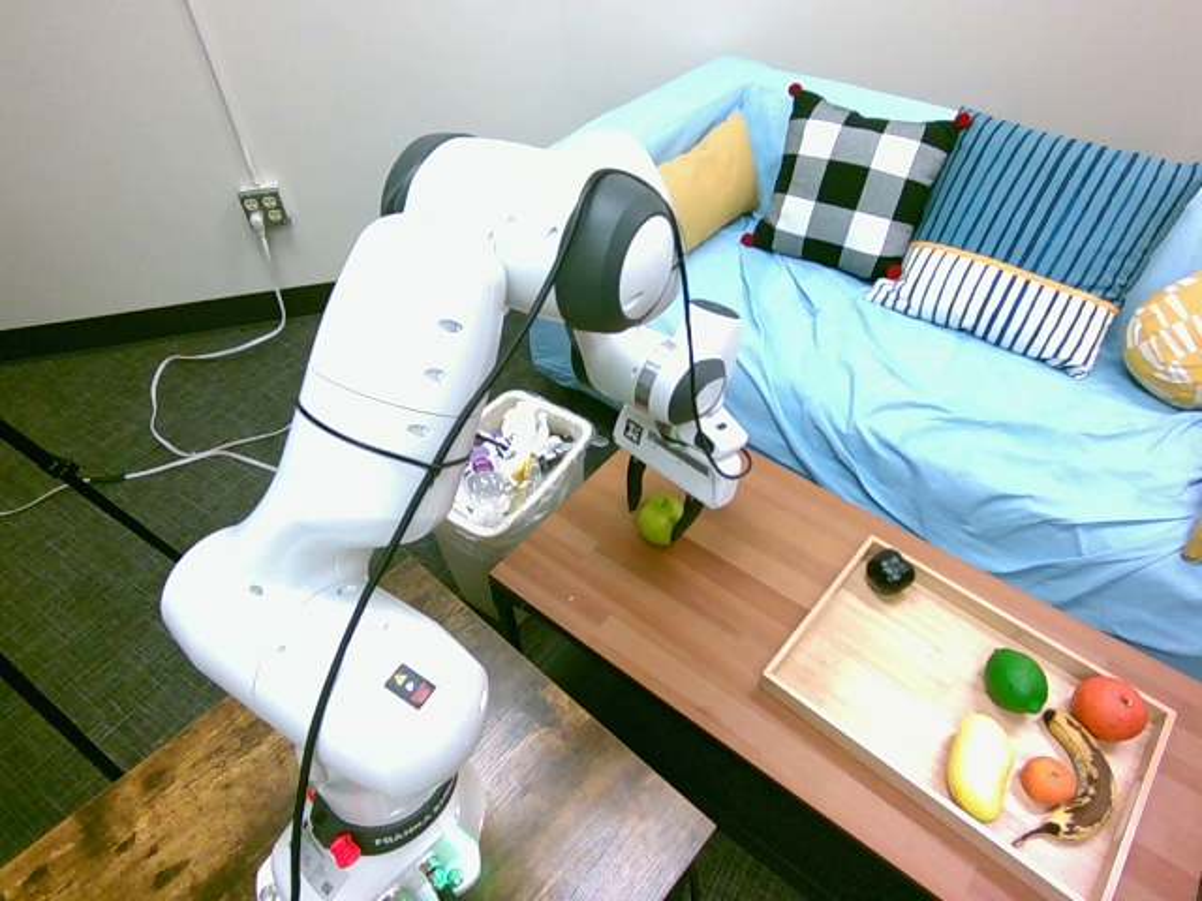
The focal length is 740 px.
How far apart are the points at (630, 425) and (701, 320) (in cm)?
22.5
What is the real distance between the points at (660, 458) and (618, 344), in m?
0.221
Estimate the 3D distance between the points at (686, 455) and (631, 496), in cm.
14.1
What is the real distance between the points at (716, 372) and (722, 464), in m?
0.144
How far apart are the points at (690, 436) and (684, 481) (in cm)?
8.0
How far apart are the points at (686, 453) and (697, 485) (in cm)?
4.6
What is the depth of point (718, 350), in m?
0.903
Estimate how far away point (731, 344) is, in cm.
92.4
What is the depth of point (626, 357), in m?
0.878
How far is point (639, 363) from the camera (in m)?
0.871
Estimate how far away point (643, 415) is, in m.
1.047
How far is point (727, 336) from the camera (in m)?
0.912
